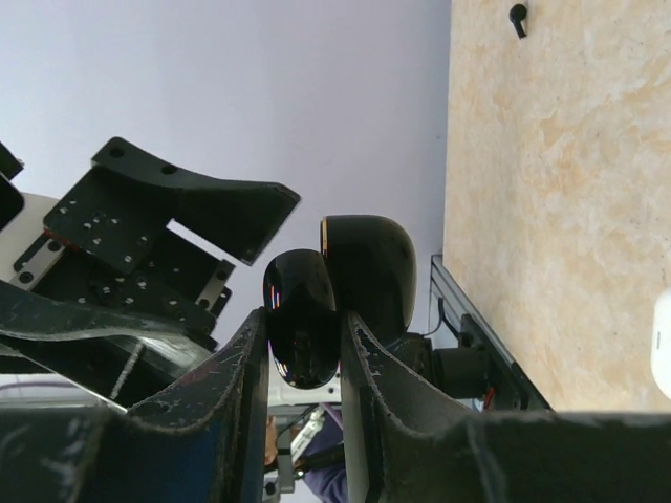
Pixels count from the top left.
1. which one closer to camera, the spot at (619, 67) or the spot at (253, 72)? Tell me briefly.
Should be the spot at (619, 67).
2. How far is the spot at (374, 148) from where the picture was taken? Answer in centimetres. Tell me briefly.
It's about 77.1 cm away.
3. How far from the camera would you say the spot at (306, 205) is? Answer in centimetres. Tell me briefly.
80.0 cm, roughly.
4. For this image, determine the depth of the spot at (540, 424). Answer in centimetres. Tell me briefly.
The depth is 3.4 cm.
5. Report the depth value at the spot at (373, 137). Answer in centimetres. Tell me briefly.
Around 76.6 cm.
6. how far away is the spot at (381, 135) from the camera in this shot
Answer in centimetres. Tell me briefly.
Approximately 76.4 cm.
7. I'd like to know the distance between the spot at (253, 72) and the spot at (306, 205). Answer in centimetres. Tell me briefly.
Straight line: 23.5 cm.
